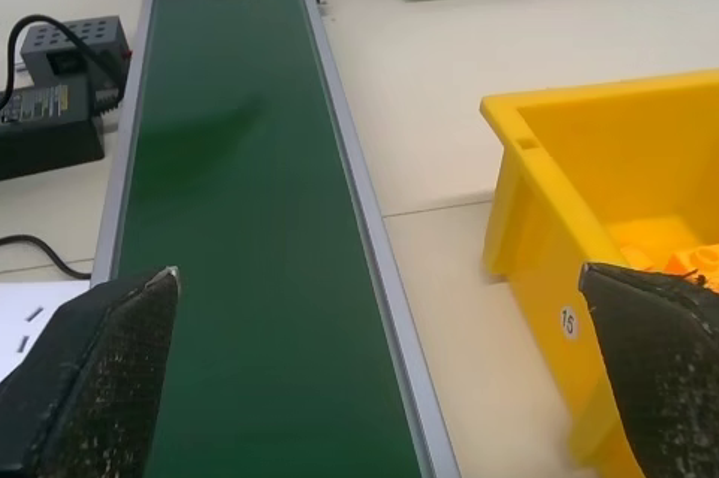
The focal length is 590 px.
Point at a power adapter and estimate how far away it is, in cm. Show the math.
Pixel: (45, 130)
Opposite edges: (9, 104), (24, 176)
Apparent size = √((24 − 9)² + (176 − 104)²) = 74 px
Real size ≈ 4.3 cm
Depth = focal length × real size / apparent size = 590 × 4.3 / 74 = 34.3 cm
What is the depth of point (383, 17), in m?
0.469
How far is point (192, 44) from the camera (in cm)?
29.9
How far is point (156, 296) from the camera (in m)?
0.090
